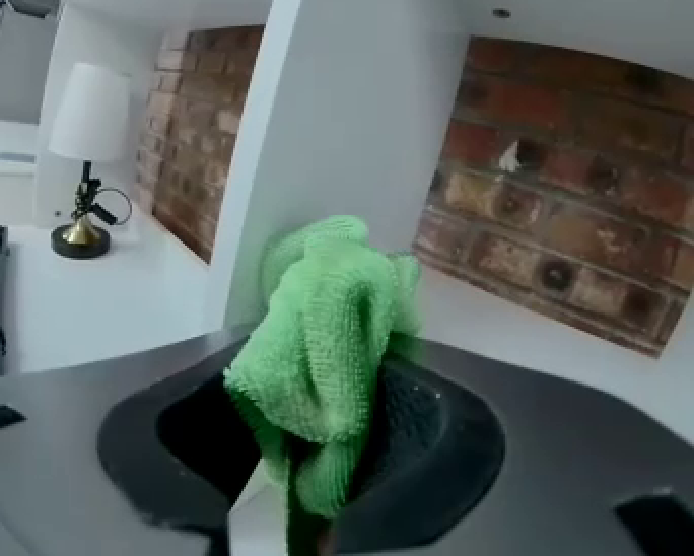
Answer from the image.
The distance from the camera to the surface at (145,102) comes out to 0.552 meters.
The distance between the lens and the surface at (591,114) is 0.251 meters.
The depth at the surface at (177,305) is 0.492 meters.
